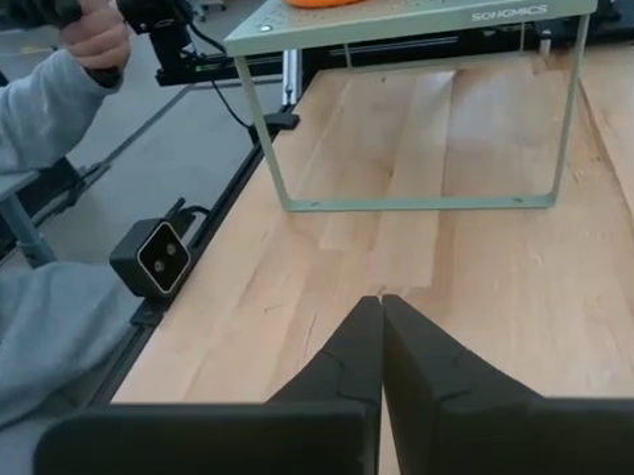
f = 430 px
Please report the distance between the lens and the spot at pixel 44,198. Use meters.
2.379
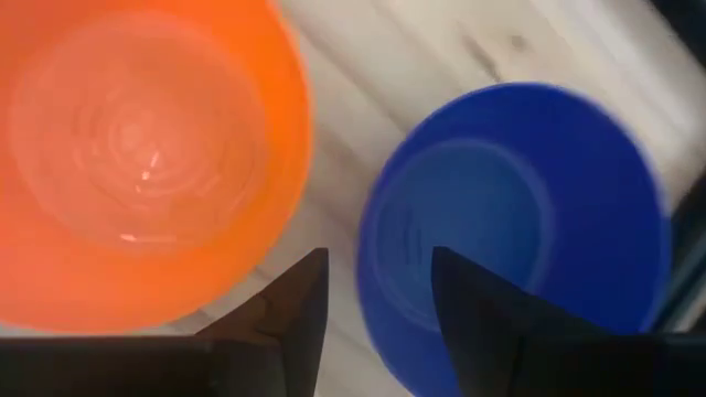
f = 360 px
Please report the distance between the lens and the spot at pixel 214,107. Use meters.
0.148
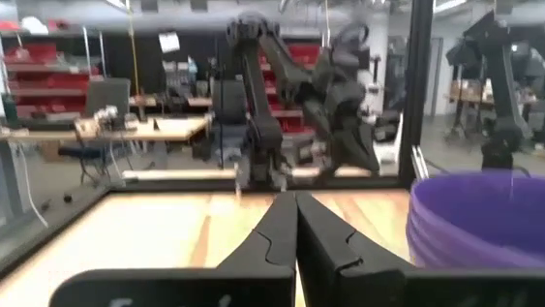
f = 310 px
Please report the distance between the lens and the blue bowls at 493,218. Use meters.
0.167
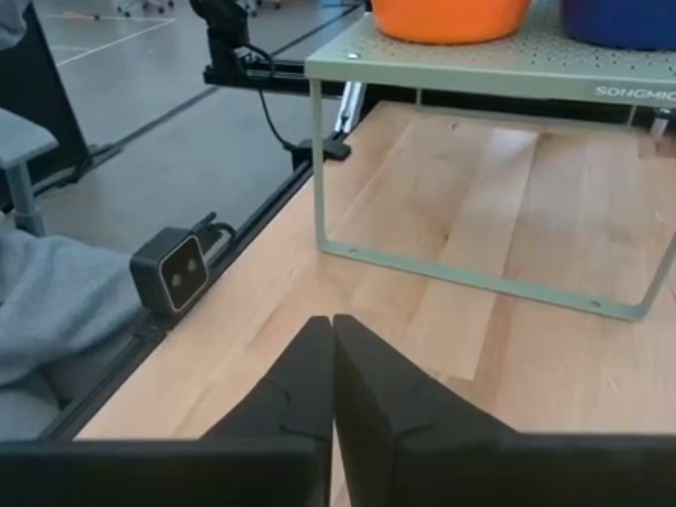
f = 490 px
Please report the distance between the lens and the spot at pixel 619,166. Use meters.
0.510
